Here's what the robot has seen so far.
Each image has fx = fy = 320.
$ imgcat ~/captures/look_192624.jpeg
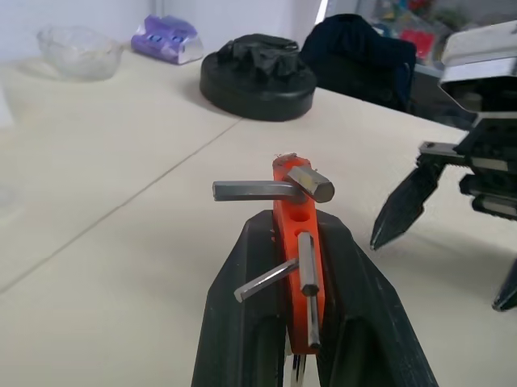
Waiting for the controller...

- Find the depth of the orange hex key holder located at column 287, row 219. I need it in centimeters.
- 7.3 cm
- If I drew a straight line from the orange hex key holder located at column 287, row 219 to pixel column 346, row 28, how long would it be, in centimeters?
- 116.7 cm
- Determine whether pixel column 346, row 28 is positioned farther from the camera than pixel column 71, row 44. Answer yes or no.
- Yes
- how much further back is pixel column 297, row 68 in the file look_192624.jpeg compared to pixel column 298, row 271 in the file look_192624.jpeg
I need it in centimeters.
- 42.5 cm
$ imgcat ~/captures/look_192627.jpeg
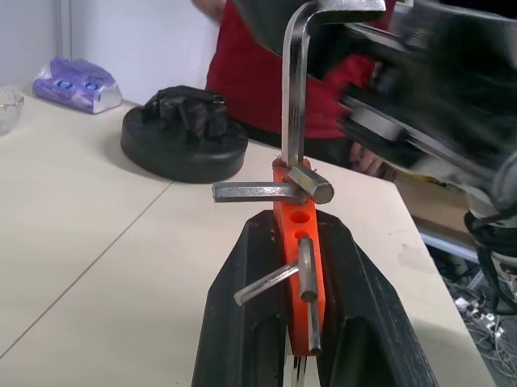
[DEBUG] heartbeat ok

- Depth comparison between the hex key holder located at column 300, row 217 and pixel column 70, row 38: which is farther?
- Pixel column 70, row 38
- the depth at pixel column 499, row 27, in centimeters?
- 10.4 cm
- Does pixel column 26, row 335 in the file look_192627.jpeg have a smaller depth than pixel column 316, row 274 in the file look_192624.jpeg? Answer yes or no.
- No
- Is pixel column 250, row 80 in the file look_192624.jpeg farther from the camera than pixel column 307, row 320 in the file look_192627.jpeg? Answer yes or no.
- Yes
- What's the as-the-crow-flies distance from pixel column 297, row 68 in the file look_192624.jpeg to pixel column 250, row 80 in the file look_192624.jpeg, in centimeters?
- 8.5 cm
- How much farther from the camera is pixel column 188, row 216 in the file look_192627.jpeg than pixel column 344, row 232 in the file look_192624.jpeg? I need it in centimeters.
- 29.8 cm
